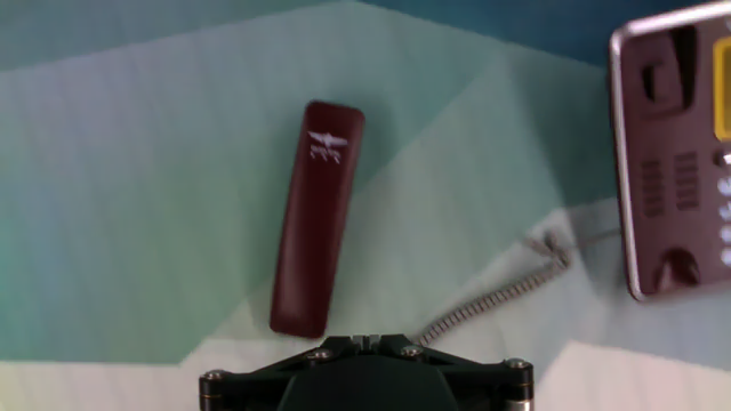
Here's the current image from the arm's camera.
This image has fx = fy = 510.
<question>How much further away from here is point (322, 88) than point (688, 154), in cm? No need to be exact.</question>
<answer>Roughly 8 cm.</answer>
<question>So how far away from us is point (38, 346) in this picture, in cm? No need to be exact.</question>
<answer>Looks like 47 cm.</answer>
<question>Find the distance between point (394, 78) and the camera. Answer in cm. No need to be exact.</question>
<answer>Its depth is about 43 cm.</answer>
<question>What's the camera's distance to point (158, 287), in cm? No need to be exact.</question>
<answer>Roughly 46 cm from the viewpoint.</answer>
